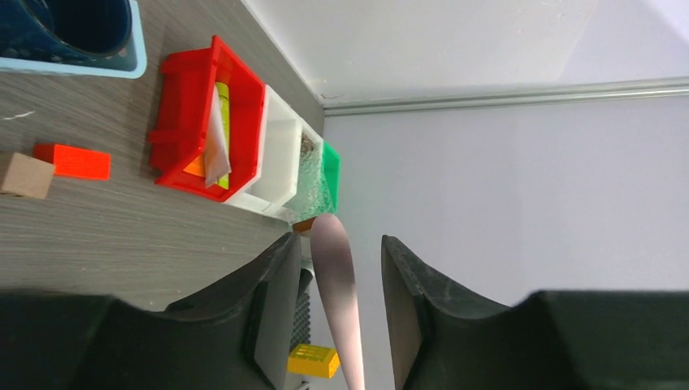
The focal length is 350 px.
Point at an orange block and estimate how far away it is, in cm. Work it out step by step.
Location: (80, 162)
Edge pixels: (69, 177), (73, 147)
Size in pixels = √((73 - 69)² + (177 - 147)²) = 30 px
Actual size ≈ 2.6 cm
Distance = focal length × actual size / size in pixels = 350 × 2.6 / 30 = 30.3 cm
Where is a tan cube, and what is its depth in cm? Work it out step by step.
Location: (27, 172)
Edge pixels: (23, 197), (27, 156)
Size in pixels = √((27 - 23)² + (197 - 156)²) = 41 px
Actual size ≈ 3.2 cm
Distance = focal length × actual size / size in pixels = 350 × 3.2 / 41 = 27.3 cm
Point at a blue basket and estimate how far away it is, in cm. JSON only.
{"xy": [125, 65], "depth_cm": 30.1}
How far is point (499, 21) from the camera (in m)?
0.654
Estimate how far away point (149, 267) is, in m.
0.414
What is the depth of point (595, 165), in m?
0.806
